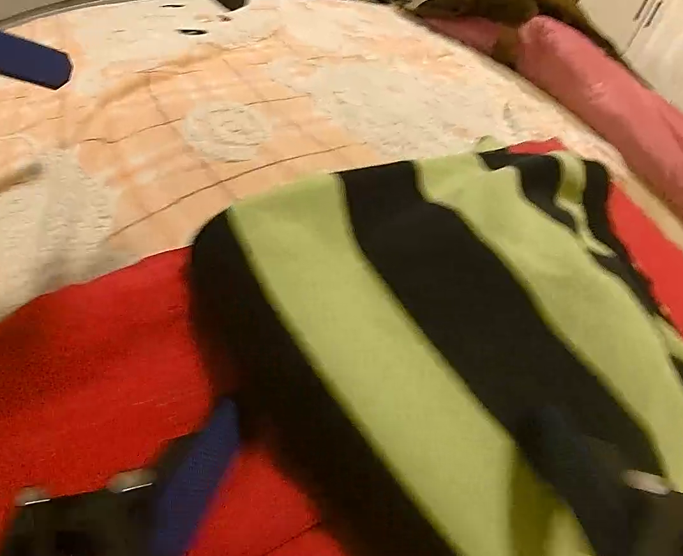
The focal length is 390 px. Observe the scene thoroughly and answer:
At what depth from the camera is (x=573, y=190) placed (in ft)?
0.585

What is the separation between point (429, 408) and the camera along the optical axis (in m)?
0.096

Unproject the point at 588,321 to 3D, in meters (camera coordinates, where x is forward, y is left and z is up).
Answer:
(0.116, -0.085, -0.014)

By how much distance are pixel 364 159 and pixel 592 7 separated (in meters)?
2.540

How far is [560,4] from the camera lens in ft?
2.143

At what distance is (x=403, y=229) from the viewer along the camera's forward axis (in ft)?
0.452

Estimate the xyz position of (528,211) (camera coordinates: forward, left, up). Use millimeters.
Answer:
(146, -76, 28)

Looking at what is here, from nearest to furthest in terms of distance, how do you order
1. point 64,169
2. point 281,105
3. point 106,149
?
point 64,169, point 106,149, point 281,105

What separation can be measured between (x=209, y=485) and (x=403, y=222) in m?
0.107

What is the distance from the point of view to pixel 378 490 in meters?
0.086

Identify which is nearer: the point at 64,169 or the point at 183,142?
the point at 64,169

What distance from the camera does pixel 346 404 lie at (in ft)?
0.302

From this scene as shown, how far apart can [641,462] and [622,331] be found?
4.8 cm

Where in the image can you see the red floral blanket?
[41,374]

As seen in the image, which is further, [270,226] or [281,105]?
[281,105]

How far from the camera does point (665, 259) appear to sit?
0.923 ft

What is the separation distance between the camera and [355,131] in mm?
263

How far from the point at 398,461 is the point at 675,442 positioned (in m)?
0.107
